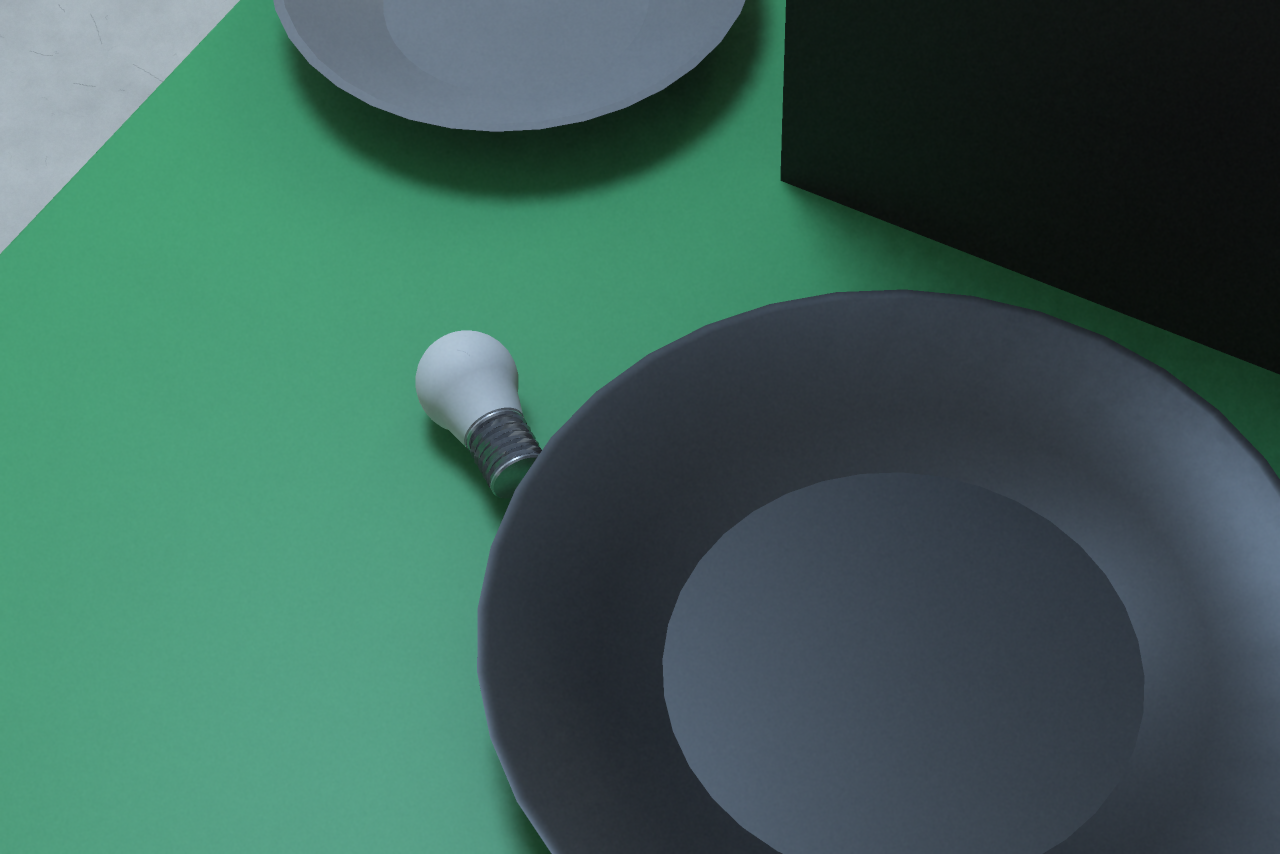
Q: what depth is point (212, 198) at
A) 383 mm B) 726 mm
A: B
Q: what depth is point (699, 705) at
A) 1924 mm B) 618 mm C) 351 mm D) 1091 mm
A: B
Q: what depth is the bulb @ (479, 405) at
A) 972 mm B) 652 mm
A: B
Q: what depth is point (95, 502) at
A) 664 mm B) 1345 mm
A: A
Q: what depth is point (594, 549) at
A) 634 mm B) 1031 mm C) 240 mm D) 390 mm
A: A
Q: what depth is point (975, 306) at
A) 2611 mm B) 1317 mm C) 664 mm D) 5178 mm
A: C
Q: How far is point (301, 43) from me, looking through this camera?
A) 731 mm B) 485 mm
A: A
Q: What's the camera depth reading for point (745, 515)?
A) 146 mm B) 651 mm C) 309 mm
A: B
